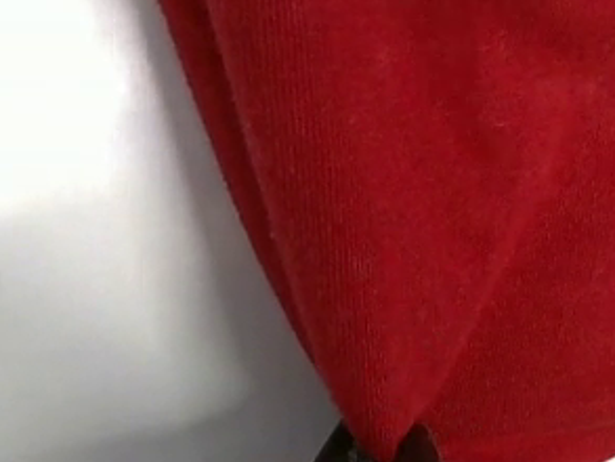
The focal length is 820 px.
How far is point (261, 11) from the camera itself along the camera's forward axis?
0.347ft

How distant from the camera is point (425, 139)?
0.124 metres

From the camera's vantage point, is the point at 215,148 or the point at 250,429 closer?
the point at 215,148

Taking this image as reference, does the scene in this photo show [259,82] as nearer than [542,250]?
Yes

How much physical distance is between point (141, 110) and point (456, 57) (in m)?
0.046

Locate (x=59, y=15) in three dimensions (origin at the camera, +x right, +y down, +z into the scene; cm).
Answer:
(-2.7, -2.4, 10.0)

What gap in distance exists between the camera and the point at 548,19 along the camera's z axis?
0.408 ft

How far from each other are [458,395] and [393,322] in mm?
27

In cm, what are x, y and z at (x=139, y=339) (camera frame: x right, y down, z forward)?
(-2.4, 1.6, 12.1)

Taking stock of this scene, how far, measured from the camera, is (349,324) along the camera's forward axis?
0.415 ft

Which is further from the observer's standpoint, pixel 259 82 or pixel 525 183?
pixel 525 183

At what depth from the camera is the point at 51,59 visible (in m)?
0.102

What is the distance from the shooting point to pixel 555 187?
14.1 centimetres

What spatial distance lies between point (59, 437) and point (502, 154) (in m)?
0.080

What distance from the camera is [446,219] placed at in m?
0.131

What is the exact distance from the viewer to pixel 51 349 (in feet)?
0.378

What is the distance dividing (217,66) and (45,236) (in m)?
0.030

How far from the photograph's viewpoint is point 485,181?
0.133 metres

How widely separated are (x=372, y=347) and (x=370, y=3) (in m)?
0.051

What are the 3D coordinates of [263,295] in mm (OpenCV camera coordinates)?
(-6, 10, 127)

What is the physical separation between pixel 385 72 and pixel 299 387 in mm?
54
